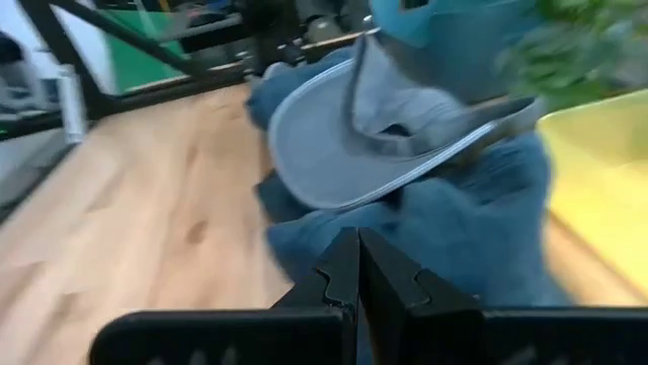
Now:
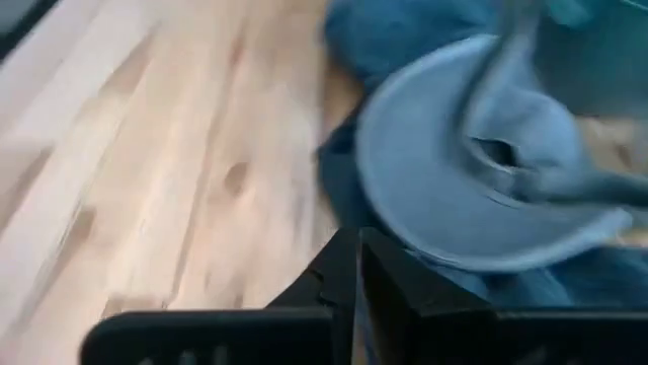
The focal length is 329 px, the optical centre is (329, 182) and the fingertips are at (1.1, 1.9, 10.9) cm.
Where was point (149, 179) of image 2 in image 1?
[121, 256]
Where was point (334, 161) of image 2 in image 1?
[268, 185]
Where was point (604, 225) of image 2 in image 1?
[475, 134]
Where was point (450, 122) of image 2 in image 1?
[343, 121]
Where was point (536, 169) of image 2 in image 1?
[424, 131]
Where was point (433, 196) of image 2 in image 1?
[342, 172]
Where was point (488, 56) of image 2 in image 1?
[356, 70]
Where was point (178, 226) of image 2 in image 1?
[146, 278]
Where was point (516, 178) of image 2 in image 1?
[412, 142]
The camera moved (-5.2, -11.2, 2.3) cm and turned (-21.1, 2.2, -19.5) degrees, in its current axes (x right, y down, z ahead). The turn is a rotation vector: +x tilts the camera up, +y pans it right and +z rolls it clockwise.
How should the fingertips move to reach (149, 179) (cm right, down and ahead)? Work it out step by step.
Match in image 1: (121, 256)
Lens distortion: small
Corrected for the turn = (121, 256) rotated by (21.1, -2.2, 19.5) degrees = (105, 56)
Shift in y = 56 - 179 = -123 px
Pixels from centre = 56 - 182 = -126 px
Depth = (focal length × move down - pixels from centre × move ahead) / shift = (329 × (-11.2) - (-126) × 2.3) / (-123) = (-3684.8 - (-289.8)) / (-123) = -3395 / (-123) = 27.6 cm
Right of the camera ≈ -15.3 cm
Down from the camera ≈ -0.2 cm
From the fingertips = (right, down, depth) - fingertips = (-15.3, -0.2, 27.6) - (1.1, 1.9, 10.9) = (-16.4, -2.1, 16.7) cm
Between the fingers? no
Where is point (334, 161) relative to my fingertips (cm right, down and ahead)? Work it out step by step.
Match in image 1: (268, 185)
Lens distortion: small
Corrected for the turn = (268, 185) rotated by (21.1, -2.2, 19.5) degrees = (274, 35)
Shift in y = 35 - 161 = -126 px
Pixels from centre = 35 - 182 = -147 px
Depth = (focal length × move down - pixels from centre × move ahead) / shift = (329 × (-11.2) - (-147) × 2.3) / (-126) = (-3684.8 - (-338.1)) / (-126) = -3346.7 / (-126) = 26.6 cm
Right of the camera = (x - centre x) × depth / focal length = (334 - 329) × 26.6 / 329 = 0.4 cm
Down from the camera = (y - centre y) × depth / focal length = (161 - 182) × 26.6 / 329 = -1.7 cm
From the fingertips = (right, down, depth) - fingertips = (0.4, -1.7, 26.6) - (1.1, 1.9, 10.9) = (-0.7, -3.6, 15.7) cm
Between the fingers? no
